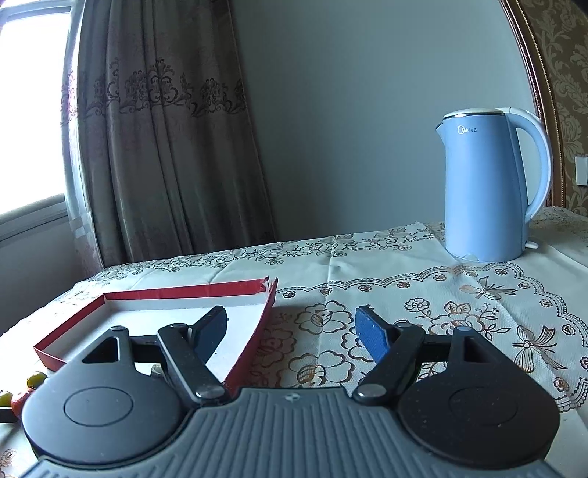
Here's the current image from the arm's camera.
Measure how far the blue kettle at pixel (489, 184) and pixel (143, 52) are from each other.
It comes to 1179 millimetres.
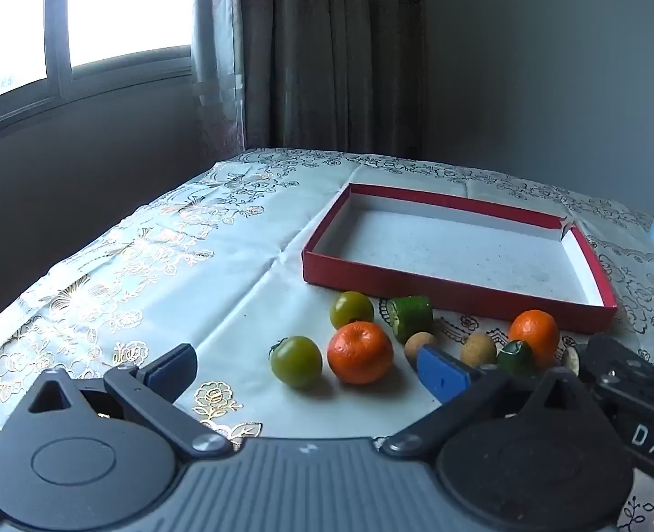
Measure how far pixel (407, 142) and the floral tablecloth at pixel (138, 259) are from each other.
It comes to 1216 millimetres.
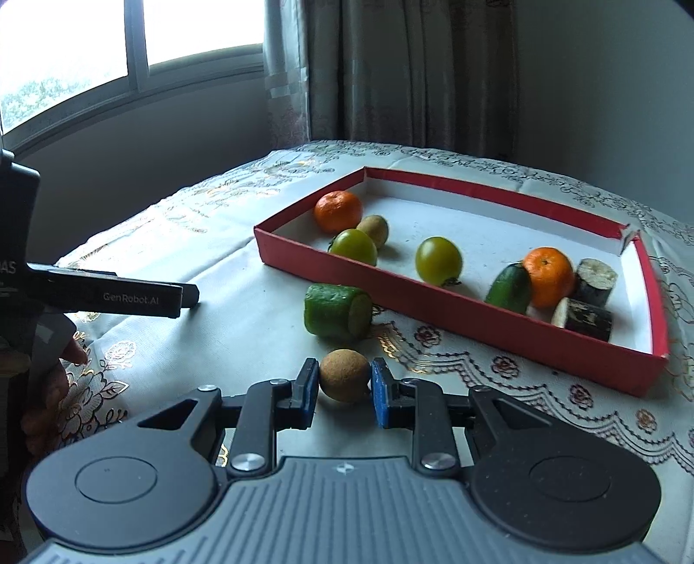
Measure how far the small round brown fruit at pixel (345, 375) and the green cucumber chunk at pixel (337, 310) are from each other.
It comes to 59 millimetres.
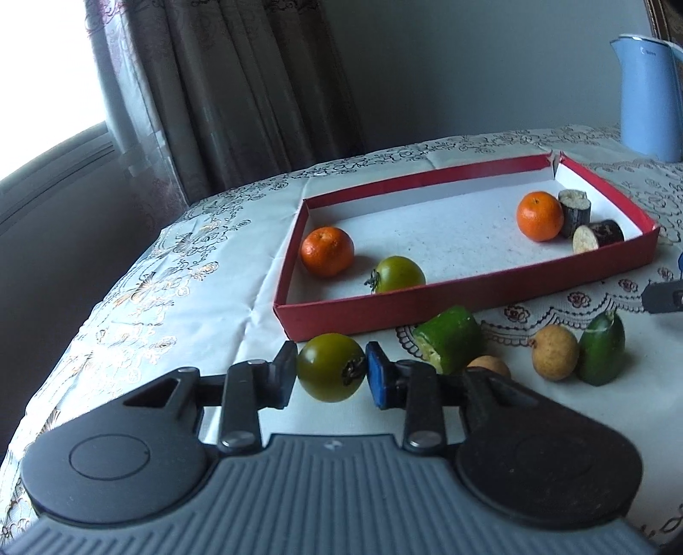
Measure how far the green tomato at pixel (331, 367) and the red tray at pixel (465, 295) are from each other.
It comes to 102 millimetres.
